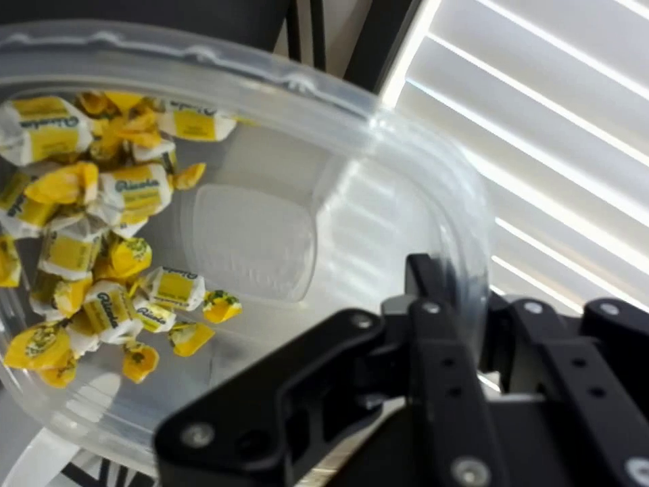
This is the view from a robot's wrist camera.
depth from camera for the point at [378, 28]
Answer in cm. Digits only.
70.8
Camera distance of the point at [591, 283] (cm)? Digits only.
80.6
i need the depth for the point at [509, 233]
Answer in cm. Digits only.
82.4
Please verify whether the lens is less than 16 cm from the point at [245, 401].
yep
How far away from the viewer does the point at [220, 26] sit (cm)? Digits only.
52.3
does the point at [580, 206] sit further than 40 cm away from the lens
yep
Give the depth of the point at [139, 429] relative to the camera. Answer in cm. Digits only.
22.5
